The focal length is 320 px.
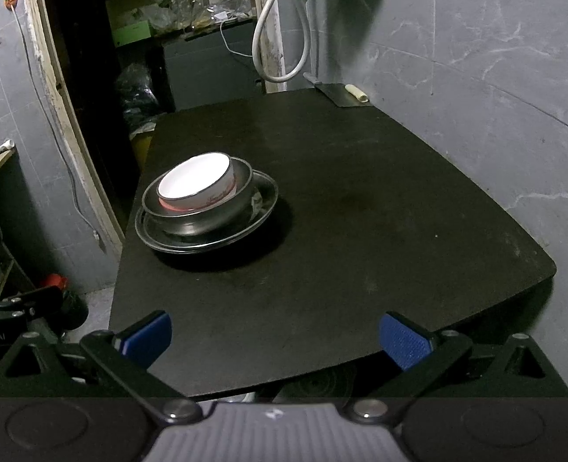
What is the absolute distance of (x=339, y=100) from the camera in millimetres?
698

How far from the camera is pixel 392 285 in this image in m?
0.295

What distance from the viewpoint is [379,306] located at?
278mm

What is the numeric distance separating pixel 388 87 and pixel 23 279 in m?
1.428

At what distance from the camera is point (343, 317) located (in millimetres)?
273

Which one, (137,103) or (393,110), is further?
(137,103)

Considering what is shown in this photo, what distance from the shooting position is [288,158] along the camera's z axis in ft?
1.640

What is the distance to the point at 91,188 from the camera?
1.050m

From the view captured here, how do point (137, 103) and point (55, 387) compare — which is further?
point (137, 103)

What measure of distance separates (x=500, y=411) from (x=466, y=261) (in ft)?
0.986

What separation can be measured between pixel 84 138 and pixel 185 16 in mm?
1289

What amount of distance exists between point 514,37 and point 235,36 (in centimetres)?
120.9

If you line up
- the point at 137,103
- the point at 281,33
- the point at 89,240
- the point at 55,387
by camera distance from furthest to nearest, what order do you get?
1. the point at 137,103
2. the point at 89,240
3. the point at 281,33
4. the point at 55,387

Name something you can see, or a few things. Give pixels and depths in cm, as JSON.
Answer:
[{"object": "steel plate", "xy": [263, 202], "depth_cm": 36.4}, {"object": "white bowl", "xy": [198, 184], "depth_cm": 32.6}, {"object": "steel bowl", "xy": [201, 218], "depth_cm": 31.2}, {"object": "grey marbled wall", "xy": [490, 39], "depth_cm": 30.2}]

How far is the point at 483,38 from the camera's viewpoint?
313mm

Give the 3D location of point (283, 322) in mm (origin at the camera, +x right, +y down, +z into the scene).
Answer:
(0, 79, 275)

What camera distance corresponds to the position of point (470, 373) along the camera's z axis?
0.078 meters

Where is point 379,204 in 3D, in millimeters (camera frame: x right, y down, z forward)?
(118, -33, 394)
